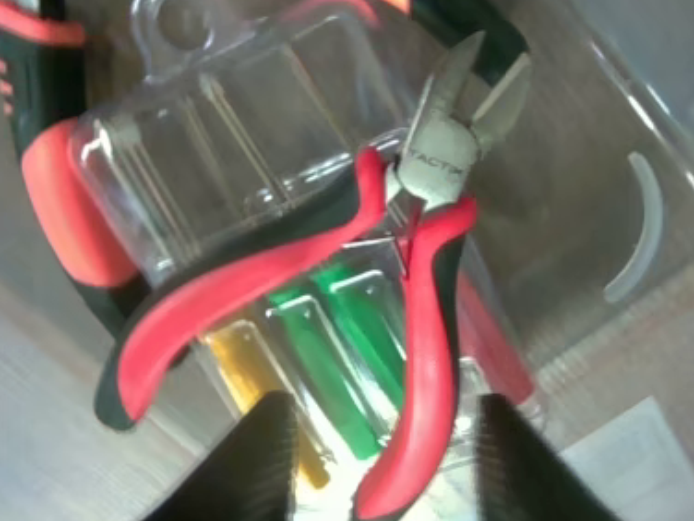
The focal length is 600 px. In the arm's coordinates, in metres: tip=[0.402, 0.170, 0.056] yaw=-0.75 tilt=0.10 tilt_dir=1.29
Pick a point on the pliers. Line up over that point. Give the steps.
Pliers: at (270, 254)
Spot straight below the gripper: (391, 295)
Error right in the picture ≈ -0.021 m
Error up in the picture ≈ 0.020 m
Picture right, in the arm's axes = (cos(yaw), sin(yaw)) = (cos(-0.75), sin(-0.75)) = (0.732, -0.682)
Picture up, in the arm's axes = (-sin(yaw), cos(yaw)) = (0.682, 0.732)
Move = error right · picture right + error up · picture up = -0.021 · (0.732, -0.682) + 0.020 · (0.682, 0.732) = (-0.002, 0.029) m
Goal = tip + move = (0.402, 0.170) + (-0.002, 0.029) = (0.400, 0.199) m
Length of the move = √((-0.002)² + 0.029²) = 0.029 m
Lined up to begin with (within 0.02 m)? 0.029 ≥ 0.02, so no
